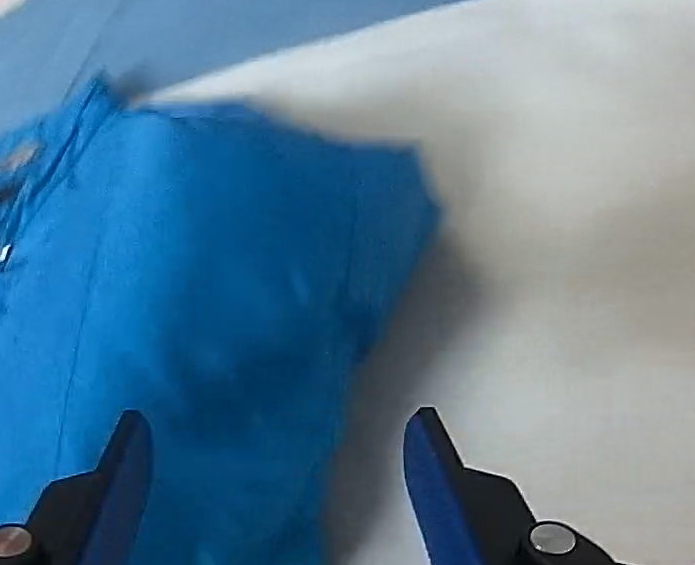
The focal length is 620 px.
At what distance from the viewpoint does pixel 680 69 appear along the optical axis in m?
0.199

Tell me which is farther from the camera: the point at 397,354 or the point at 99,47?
the point at 99,47

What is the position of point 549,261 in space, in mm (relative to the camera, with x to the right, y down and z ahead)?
(64, -6, 185)

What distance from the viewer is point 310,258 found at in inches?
7.09

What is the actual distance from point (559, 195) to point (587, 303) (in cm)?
4.1

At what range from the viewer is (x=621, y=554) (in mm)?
134

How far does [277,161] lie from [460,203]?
0.066 m

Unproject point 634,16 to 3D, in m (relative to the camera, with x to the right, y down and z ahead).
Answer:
(0.124, -0.110, 0.221)

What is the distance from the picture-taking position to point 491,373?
0.572 ft

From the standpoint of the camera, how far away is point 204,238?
0.547 feet

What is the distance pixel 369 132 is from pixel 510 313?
10.2cm

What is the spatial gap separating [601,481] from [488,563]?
87mm

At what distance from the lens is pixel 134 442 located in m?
0.104

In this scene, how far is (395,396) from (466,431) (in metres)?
0.025

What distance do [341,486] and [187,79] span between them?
24.6 centimetres

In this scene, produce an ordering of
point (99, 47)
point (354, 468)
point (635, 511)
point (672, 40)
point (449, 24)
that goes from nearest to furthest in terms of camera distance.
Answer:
point (635, 511) → point (354, 468) → point (672, 40) → point (449, 24) → point (99, 47)

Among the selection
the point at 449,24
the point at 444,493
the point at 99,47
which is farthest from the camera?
the point at 99,47

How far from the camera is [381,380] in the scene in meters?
0.188

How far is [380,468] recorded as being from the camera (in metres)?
0.172

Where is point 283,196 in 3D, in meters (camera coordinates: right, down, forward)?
(-0.019, -0.026, 0.183)

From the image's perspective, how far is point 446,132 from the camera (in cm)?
22.8

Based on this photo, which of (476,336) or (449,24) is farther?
(449,24)

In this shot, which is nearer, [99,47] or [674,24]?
[674,24]
